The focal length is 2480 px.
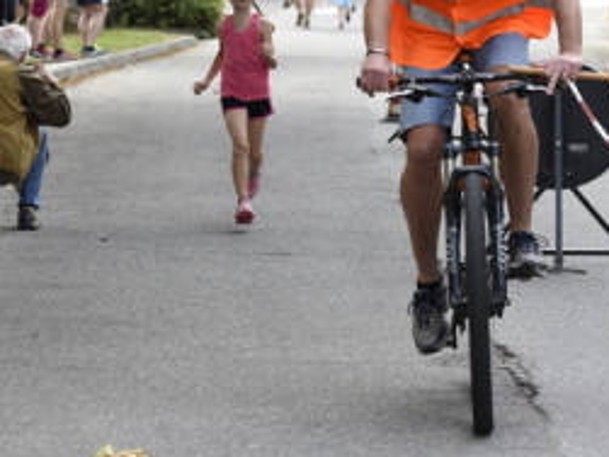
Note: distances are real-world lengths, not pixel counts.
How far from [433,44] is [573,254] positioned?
11.3 ft

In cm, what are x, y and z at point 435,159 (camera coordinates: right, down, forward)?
(42, -22, 807)

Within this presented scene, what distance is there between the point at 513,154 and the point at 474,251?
0.81m

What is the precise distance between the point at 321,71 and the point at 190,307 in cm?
1855

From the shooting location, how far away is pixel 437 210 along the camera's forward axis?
8.15 m

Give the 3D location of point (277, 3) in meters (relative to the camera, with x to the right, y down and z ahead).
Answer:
(-0.57, -4.82, 53.29)

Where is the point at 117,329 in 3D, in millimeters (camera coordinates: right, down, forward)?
(-734, 396, 9755)

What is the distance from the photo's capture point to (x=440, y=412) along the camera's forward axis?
26.5 feet

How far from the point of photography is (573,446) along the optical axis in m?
7.46

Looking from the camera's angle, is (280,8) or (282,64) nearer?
(282,64)

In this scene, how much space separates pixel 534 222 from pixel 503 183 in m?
4.92

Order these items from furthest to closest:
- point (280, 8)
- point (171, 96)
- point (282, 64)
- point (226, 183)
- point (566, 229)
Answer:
point (280, 8) > point (282, 64) > point (171, 96) > point (226, 183) > point (566, 229)

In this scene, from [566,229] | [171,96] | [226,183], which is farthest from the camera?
[171,96]

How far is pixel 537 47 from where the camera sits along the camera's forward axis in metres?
34.8

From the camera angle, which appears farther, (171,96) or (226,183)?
(171,96)

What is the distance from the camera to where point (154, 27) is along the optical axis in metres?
37.2

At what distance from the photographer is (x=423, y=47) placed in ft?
27.4

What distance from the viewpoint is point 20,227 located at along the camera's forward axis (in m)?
13.1

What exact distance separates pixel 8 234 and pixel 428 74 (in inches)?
205

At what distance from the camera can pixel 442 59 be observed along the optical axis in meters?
8.35

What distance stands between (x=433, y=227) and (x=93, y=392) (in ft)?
4.17
